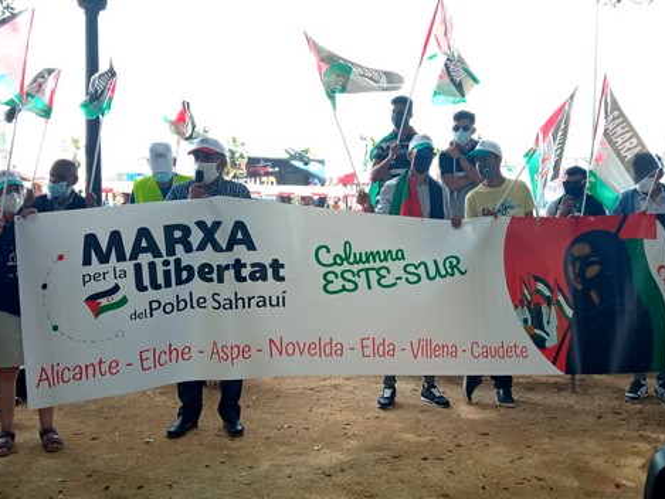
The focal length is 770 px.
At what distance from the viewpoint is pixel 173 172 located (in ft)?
20.4

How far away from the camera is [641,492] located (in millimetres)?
4092

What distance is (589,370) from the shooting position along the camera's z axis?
5355 mm

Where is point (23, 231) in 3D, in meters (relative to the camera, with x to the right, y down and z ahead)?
(-1.82, -0.10, 4.66)

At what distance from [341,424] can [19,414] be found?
2425 millimetres

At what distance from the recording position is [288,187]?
1510 inches

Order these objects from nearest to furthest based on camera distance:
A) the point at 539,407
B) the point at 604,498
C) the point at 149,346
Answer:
the point at 604,498
the point at 149,346
the point at 539,407

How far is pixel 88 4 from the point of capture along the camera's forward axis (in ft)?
22.7

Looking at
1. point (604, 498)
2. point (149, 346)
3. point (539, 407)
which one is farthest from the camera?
point (539, 407)

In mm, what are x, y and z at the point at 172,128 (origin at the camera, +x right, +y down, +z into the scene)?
(-1579, -1199, 7703)

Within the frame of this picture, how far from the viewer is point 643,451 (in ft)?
15.7

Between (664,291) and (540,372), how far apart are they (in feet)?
3.71

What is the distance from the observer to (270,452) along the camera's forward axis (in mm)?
4863

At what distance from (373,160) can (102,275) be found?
2962mm

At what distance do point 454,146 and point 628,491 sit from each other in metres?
3.29

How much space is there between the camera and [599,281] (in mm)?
5354

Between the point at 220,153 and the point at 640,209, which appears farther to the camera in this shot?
the point at 640,209

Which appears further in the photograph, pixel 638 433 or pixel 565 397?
pixel 565 397

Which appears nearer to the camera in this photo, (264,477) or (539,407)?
(264,477)

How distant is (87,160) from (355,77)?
2528mm

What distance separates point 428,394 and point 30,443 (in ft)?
9.33

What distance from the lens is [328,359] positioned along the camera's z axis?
16.3 ft

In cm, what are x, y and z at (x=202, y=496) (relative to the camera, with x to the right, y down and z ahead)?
(-69, 132, 413)
